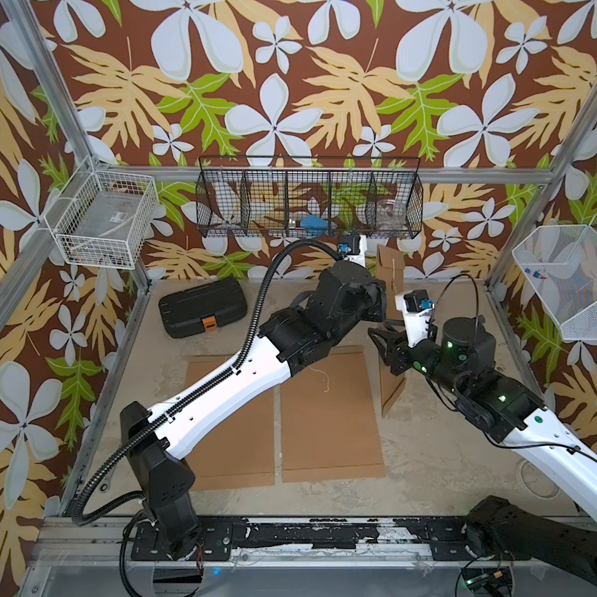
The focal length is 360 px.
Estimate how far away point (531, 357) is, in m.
1.080
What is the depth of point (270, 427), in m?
0.923
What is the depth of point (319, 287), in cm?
49.8
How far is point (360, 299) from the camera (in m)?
0.506
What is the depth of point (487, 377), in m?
0.544
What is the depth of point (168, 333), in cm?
106.5
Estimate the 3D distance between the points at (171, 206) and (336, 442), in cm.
79.1
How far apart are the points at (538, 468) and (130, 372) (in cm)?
96.6
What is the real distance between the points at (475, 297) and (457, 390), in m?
0.153
